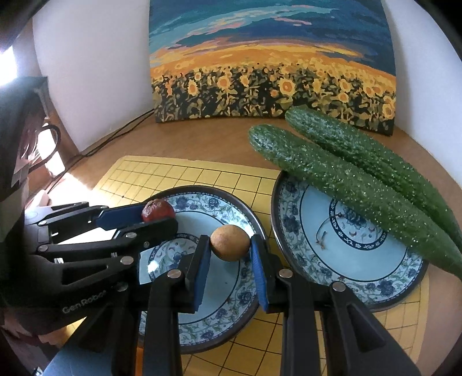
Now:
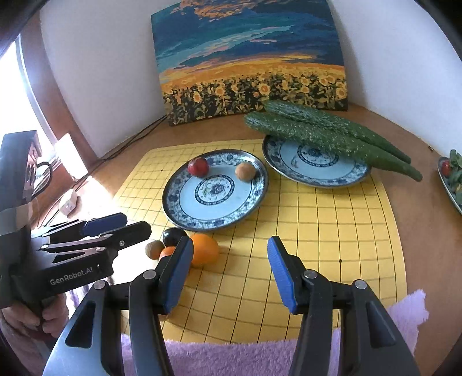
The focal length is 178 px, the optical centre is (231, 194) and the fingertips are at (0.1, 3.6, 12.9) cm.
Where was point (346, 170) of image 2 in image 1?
[395, 259]
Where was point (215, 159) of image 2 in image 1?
[191, 201]
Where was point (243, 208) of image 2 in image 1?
[213, 321]
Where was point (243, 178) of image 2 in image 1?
[226, 254]
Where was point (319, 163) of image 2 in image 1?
[360, 241]
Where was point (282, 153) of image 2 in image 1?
[303, 212]
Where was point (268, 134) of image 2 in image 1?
[285, 170]
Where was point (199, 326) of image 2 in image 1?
out of view
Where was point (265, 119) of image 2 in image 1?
[286, 143]
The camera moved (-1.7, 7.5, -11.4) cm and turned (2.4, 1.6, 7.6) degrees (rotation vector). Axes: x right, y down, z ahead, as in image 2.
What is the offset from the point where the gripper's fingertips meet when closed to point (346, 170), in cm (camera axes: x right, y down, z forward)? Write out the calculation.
Match in image 1: (395, 259)
Lens distortion: too large to triangulate
Depth by eye ≈ 21.0 cm
Right of the camera ≈ 16.1 cm
Down from the camera ≈ -3.3 cm
Offset = (right, down, depth) − fingertips = (16.1, -3.3, 21.0) − (0.1, 3.6, 12.9) = (16.0, -6.9, 8.1) cm
Is that point where the fingertips would close? no
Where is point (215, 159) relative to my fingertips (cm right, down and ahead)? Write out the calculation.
Match in image 1: (191, 201)
Lens distortion: small
Without the rotation = (191, 201) rotated by (-2.4, -1.6, -7.6) degrees = (187, 214)
Shift in y = 214 − 159 = 55 px
Pixels from centre = 214 − 194 = 20 px
Depth = (focal length × move down − pixels from centre × move ahead) ÷ shift = (178 × 7.5 − 20 × (-11.4)) ÷ 55 = (1335 − (-228)) ÷ 55 = 1563 ÷ 55 = 28.4 cm
Right of the camera = (x − centre x) × depth ÷ focal length = (215 − 231) × 28.4 ÷ 178 = -2.6 cm
Down from the camera = (y − centre y) × depth ÷ focal length = (159 − 194) × 28.4 ÷ 178 = -5.6 cm
Offset = (right, down, depth) − fingertips = (-2.6, -5.6, 28.4) − (0.1, 3.6, 12.9) = (-2.7, -9.2, 15.5) cm
Is that point where the fingertips would close? no
